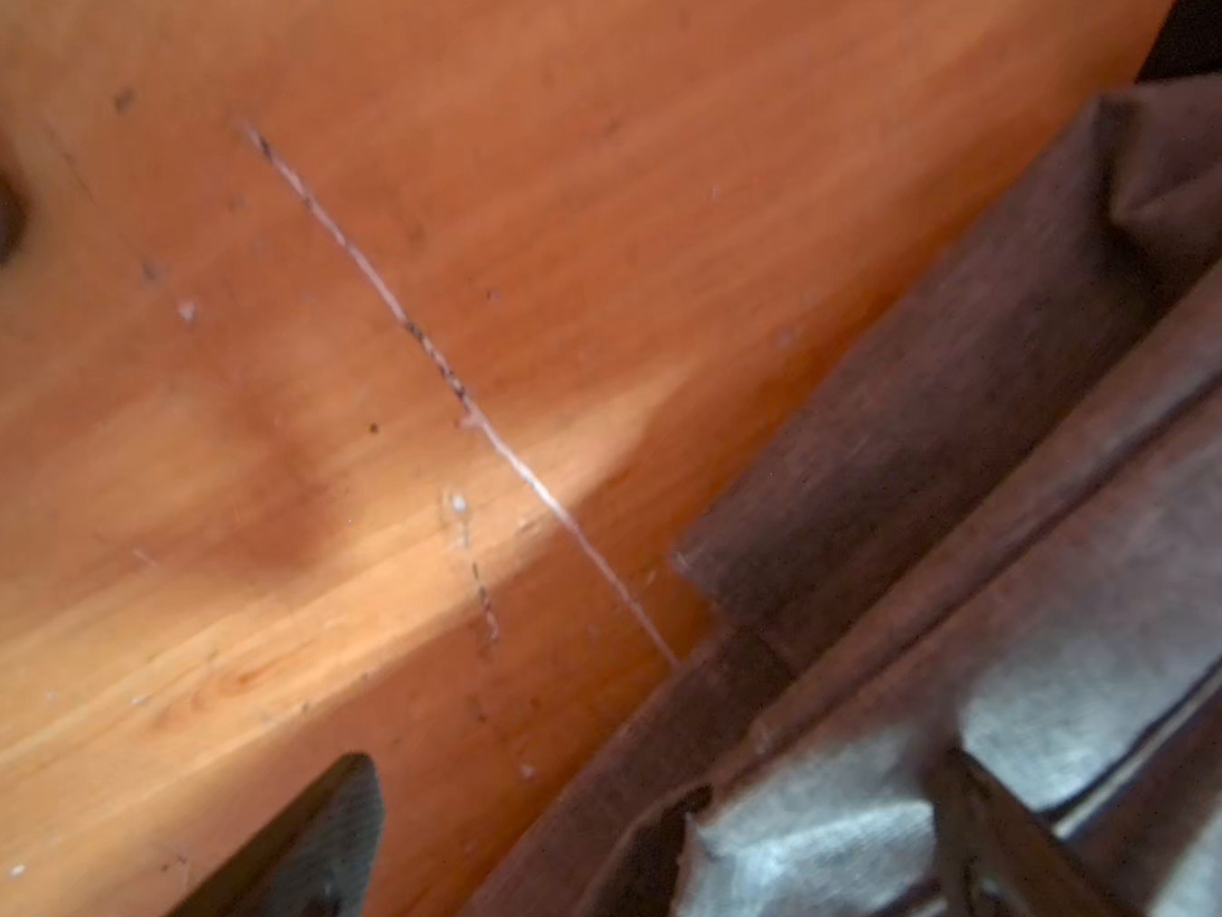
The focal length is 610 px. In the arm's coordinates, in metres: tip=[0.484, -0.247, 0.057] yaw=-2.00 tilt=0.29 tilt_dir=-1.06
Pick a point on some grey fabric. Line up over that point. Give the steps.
Grey fabric: at (802, 853)
Going straight down, the gripper lands at: (609, 648)
Error right in the image ≈ 0.028 m
Error up in the image ≈ -0.018 m
Image right, in the arm's axes = (cos(yaw), sin(yaw)) = (cos(-2.00), sin(-2.00)) = (-0.416, -0.909)
Image up, in the arm's axes = (-sin(yaw), cos(yaw)) = (0.909, -0.416)
Move = error right * image right + error up * image up = 0.028 * (-0.416, -0.909) + (-0.018) * (0.909, -0.416) = (-0.028, -0.018) m
New position = tip + move = (0.484, -0.247) + (-0.028, -0.018) = (0.456, -0.265) m
Length of the move = sqrt((-0.028)^2 + (-0.018)^2) = 0.033 m
Lined up before moving (within 0.02 m)? 0.033 >= 0.02, so no
